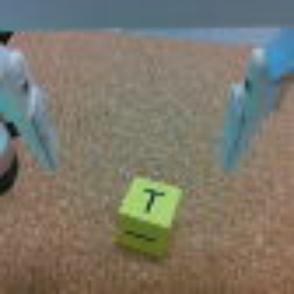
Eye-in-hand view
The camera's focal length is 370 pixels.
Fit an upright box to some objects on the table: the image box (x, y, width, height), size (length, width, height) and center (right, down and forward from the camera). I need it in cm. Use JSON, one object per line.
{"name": "yellow-green letter cube", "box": [119, 178, 63, 78], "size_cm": [6.9, 3.5, 3.6], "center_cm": [0.5, 3.8, 26.3]}

